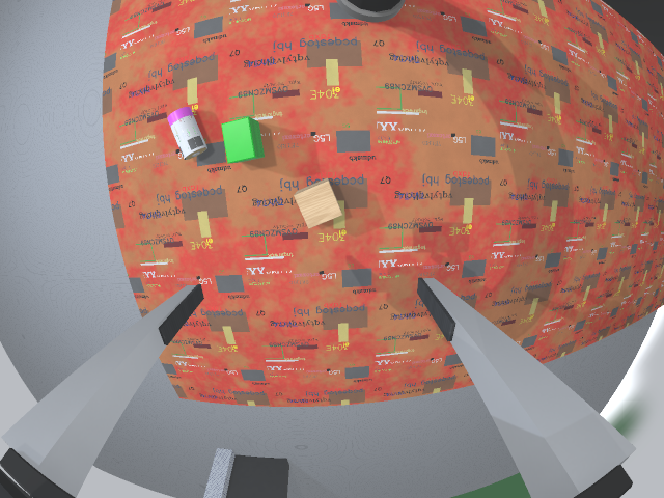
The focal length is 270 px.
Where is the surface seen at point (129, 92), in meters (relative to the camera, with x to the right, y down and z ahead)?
(-0.295, -0.227, 0.277)

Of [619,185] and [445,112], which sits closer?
[445,112]

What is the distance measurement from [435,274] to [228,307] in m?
0.314

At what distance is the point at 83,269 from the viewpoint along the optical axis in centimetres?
126.9

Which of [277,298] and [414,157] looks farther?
[277,298]

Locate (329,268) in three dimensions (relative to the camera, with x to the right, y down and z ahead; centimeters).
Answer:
(-0.4, 2.6, 37.6)

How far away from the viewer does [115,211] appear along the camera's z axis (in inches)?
13.14

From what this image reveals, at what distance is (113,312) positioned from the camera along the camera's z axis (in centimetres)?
137.6

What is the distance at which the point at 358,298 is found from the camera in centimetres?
39.3

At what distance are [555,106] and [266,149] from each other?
1.507 feet

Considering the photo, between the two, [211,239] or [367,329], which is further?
[367,329]

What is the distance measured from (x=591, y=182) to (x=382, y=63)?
0.441m

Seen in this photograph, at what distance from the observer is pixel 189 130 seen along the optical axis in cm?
27.9

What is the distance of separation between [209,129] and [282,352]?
1.154 ft

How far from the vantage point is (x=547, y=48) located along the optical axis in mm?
265

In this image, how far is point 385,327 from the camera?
16.24 inches

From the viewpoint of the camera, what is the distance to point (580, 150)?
32.2 cm
